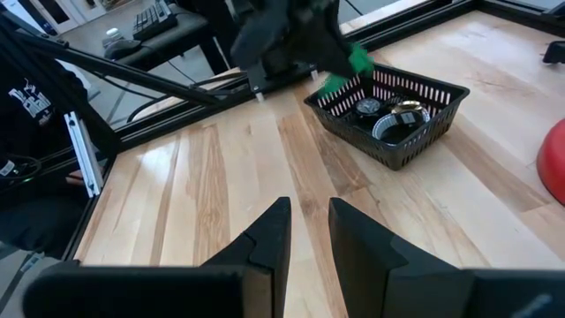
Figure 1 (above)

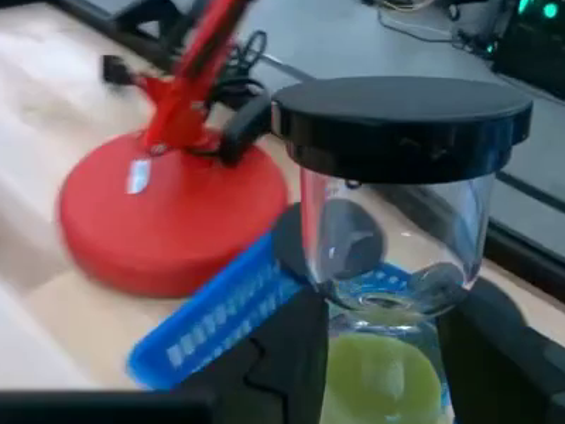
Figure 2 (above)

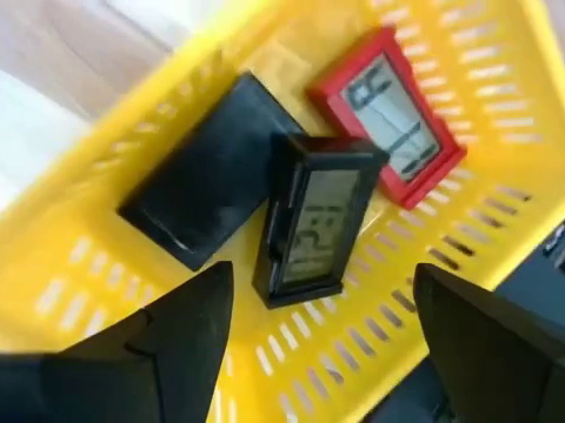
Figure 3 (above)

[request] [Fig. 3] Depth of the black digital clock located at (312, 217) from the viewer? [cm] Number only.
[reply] 12.9
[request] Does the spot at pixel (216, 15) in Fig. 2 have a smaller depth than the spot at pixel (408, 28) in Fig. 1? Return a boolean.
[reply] true
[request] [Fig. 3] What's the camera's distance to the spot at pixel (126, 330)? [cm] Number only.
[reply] 6.7
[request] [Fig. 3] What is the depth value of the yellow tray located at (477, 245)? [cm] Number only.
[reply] 13.9
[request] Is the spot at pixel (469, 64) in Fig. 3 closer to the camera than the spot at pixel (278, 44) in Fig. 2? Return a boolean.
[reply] true
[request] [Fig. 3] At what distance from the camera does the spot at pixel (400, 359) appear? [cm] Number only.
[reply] 13.0
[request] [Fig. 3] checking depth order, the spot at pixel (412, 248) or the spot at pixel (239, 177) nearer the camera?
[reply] spot at pixel (239, 177)
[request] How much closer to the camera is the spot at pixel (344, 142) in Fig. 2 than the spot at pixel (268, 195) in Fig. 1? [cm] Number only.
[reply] 28.5
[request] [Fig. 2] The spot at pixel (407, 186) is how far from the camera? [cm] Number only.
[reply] 7.2
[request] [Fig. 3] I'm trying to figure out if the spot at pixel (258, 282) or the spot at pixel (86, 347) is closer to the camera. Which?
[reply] spot at pixel (86, 347)
